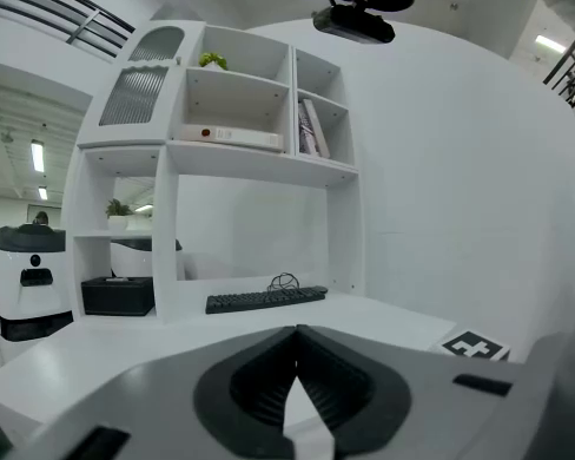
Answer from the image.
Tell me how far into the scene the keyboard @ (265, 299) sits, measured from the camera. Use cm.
Roughly 59.0 cm
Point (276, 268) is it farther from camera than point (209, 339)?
Yes
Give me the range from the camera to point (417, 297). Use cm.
Roughly 70.3 cm
